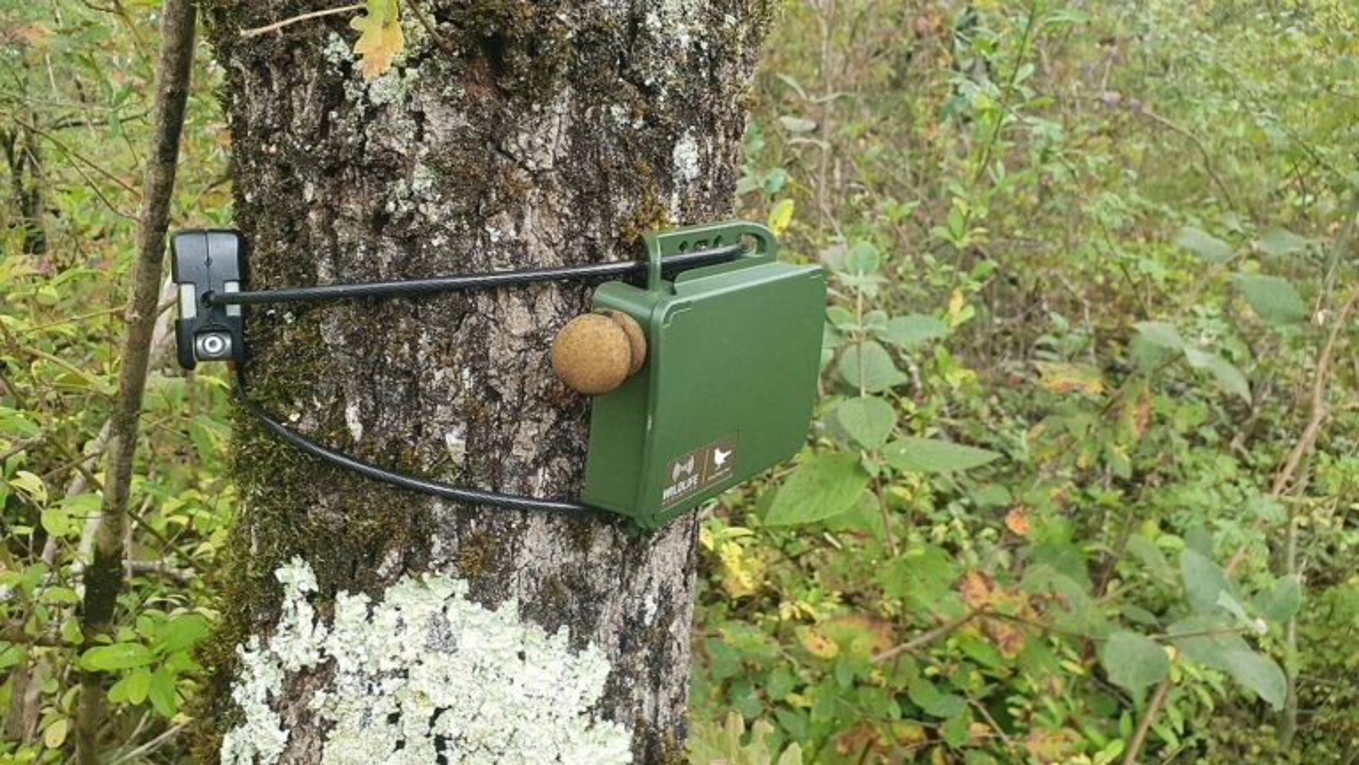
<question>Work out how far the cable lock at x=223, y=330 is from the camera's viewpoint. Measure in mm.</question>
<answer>728 millimetres</answer>
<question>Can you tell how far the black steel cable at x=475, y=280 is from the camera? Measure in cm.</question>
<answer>69.3 centimetres</answer>
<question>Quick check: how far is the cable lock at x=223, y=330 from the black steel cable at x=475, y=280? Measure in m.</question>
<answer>0.150 metres</answer>
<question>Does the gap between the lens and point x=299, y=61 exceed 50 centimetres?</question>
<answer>yes</answer>
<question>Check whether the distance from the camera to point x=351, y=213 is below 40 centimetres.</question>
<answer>no</answer>
